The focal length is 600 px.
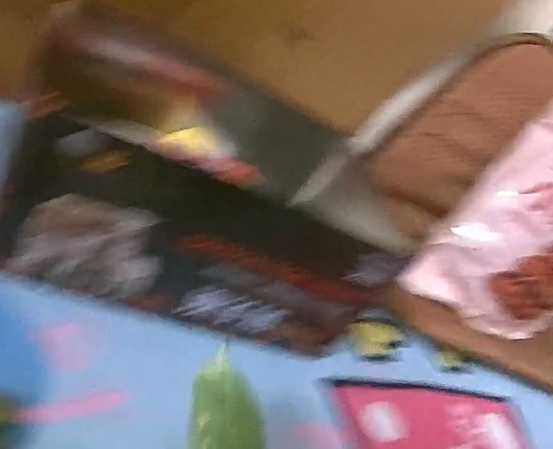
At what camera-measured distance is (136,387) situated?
230 millimetres

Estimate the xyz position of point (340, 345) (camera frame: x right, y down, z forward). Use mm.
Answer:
(38, 71, 343)

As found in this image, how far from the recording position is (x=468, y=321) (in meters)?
0.473

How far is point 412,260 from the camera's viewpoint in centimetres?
28.5

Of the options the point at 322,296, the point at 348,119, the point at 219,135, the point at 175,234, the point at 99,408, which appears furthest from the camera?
the point at 348,119

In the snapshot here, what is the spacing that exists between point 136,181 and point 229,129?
0.143 meters

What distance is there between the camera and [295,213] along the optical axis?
0.808 feet

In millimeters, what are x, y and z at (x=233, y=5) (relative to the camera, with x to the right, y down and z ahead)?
(-29, -141, 362)

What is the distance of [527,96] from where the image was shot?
44.3 cm

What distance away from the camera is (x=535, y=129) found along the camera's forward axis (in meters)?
0.423

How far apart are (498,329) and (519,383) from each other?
0.054 meters

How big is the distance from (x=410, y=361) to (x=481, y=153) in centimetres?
19.7

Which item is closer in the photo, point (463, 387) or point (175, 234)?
point (175, 234)

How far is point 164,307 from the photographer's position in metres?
0.263

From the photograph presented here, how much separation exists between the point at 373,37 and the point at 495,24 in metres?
0.098

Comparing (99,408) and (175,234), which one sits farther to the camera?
(175,234)

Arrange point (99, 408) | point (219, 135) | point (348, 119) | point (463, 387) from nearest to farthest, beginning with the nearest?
point (99, 408) → point (219, 135) → point (463, 387) → point (348, 119)

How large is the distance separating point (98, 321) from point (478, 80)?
1.099ft

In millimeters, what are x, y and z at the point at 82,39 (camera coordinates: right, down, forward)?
(-101, -99, 290)

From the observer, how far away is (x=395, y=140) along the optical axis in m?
0.463

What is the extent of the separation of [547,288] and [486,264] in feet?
0.221

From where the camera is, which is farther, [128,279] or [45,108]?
[128,279]

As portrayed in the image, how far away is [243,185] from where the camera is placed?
23.1 cm
